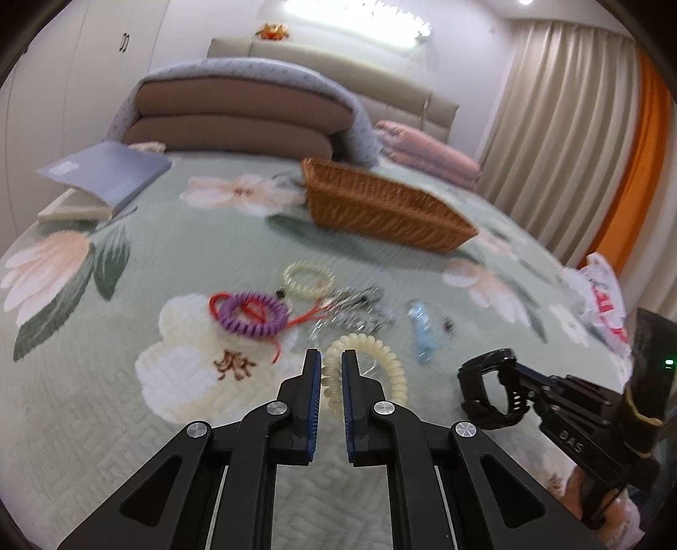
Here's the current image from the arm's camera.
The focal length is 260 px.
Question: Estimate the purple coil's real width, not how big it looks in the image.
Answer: 5.4 cm

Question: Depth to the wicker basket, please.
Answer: 30.7 cm

